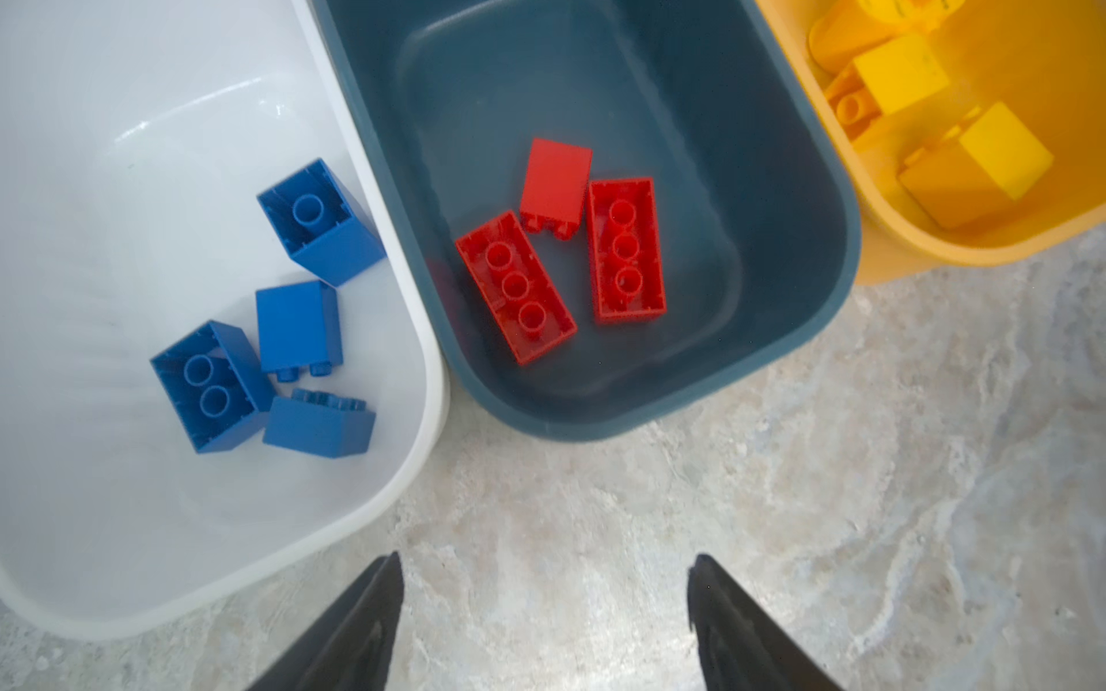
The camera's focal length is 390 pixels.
Assuming x increases rightward, does the yellow tub located at (981, 41) have a smaller x-coordinate than the image's centre pixel?
a: no b: yes
a
If the camera panned right, would the blue lego located at (324, 228)'s distance from the centre of the view grow?
a: no b: yes
b
